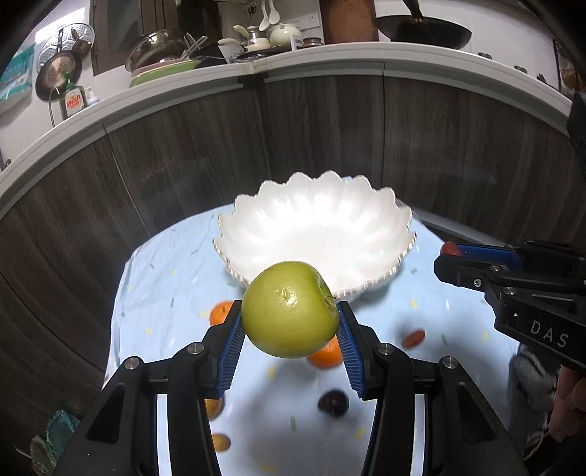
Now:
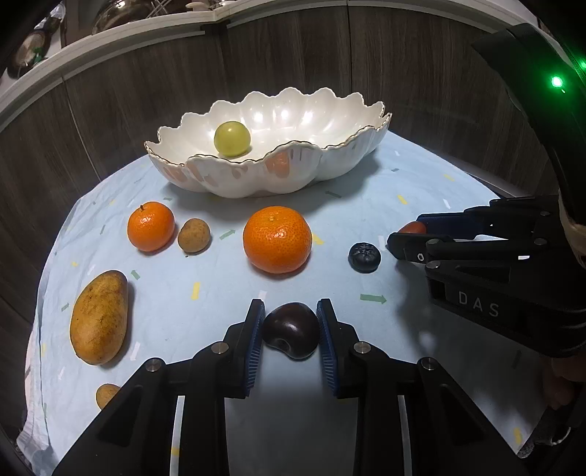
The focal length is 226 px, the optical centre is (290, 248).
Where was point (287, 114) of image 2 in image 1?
[327, 201]
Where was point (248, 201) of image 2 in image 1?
hidden
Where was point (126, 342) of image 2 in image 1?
[222, 405]
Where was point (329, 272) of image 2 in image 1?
hidden
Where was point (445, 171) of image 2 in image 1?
hidden
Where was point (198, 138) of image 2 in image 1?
[252, 223]
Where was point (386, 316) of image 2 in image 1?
hidden
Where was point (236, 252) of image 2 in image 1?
hidden
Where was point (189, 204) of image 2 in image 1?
hidden
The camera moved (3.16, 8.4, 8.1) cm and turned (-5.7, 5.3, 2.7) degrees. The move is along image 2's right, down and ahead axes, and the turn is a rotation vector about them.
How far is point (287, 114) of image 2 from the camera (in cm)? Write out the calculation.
Match in image 1: (327, 201)
Lens distortion: too large to triangulate
Depth by eye ≈ 31.8 cm
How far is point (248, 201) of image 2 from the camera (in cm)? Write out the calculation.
Match in image 1: hidden, so can't triangulate
Depth by eye ≈ 20.8 cm
